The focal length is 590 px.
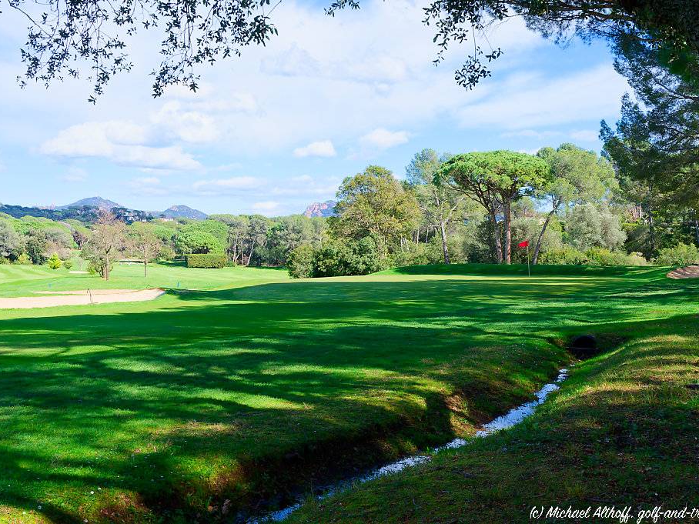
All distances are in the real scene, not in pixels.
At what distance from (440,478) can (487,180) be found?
57.2 m

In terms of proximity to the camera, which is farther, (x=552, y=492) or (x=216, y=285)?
(x=216, y=285)

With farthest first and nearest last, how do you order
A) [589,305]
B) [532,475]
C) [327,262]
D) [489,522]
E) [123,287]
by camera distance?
[327,262]
[123,287]
[589,305]
[532,475]
[489,522]

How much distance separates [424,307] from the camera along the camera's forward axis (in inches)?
973

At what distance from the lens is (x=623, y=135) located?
1637 inches

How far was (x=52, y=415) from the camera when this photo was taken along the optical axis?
322 inches

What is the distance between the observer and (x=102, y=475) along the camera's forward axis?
6463mm

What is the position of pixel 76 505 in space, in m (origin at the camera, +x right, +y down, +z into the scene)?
(-2.74, 2.44, 5.92)

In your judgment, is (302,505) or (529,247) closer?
(302,505)

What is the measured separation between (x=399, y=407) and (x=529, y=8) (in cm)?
750

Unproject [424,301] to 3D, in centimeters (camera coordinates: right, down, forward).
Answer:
(349, 183, 2732)

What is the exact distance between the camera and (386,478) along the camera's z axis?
679 cm

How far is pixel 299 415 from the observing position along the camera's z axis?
8.82 metres

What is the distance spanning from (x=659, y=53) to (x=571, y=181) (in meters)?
65.4

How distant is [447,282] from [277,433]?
32.4 metres

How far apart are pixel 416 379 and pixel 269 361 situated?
313cm

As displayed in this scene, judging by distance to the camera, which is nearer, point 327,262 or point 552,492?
point 552,492

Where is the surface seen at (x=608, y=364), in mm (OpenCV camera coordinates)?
(5316, 2101, 12020)

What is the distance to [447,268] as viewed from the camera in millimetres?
55034

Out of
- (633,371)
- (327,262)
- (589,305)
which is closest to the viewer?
(633,371)

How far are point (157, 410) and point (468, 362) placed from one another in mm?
6681

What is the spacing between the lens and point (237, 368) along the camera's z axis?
11499mm

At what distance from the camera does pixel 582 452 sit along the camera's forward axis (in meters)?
6.46
